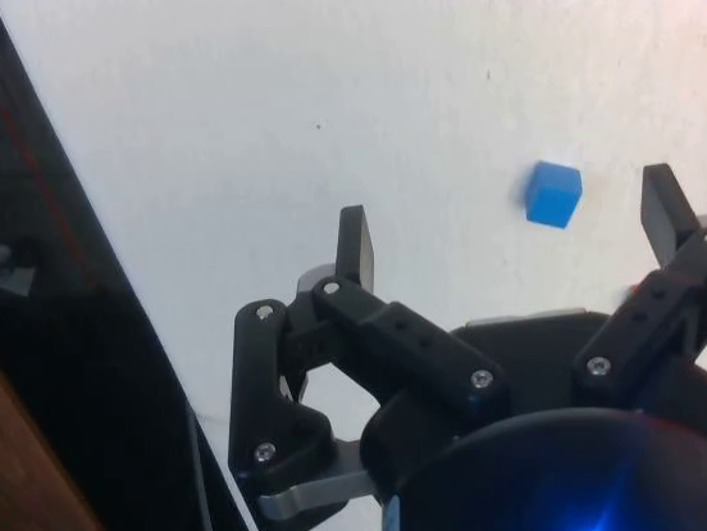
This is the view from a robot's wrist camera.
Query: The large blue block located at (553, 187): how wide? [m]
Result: 0.035 m
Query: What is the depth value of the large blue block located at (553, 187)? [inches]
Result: 19.8 in
